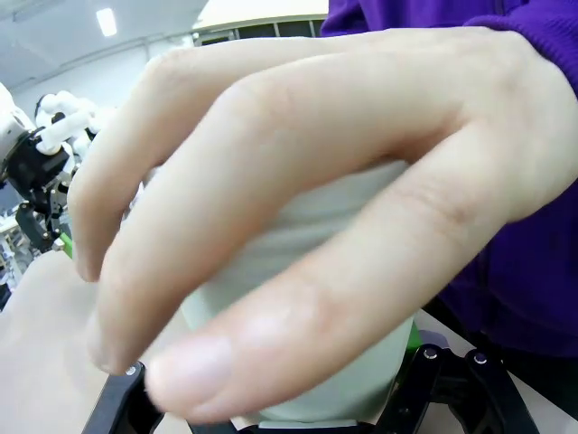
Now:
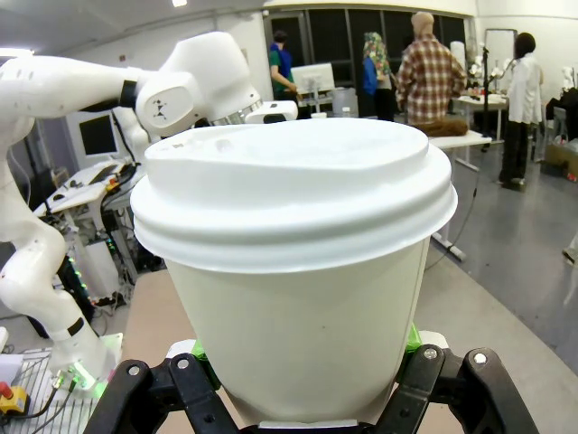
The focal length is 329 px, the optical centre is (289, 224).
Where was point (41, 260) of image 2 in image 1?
out of view
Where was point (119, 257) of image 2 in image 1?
hidden
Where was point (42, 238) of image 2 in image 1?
out of view
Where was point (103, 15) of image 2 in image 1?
[37, 50]
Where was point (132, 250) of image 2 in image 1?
hidden
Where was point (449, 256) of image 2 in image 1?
hidden
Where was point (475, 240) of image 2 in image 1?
hidden
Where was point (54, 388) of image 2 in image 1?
out of view
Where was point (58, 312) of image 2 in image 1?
out of view
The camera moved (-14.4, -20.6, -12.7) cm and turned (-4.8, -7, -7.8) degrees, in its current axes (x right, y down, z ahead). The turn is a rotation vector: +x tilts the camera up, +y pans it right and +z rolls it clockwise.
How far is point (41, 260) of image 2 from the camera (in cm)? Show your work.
Match in image 1: out of view, so can't triangulate
Estimated depth ~ 56.8 cm
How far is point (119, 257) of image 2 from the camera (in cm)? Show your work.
Match in image 1: hidden, so can't triangulate
Estimated depth ~ 214.6 cm
